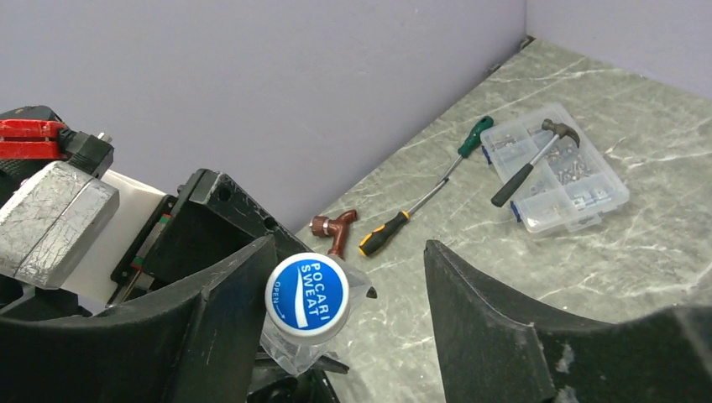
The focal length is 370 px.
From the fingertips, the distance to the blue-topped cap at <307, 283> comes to 2.9 cm.
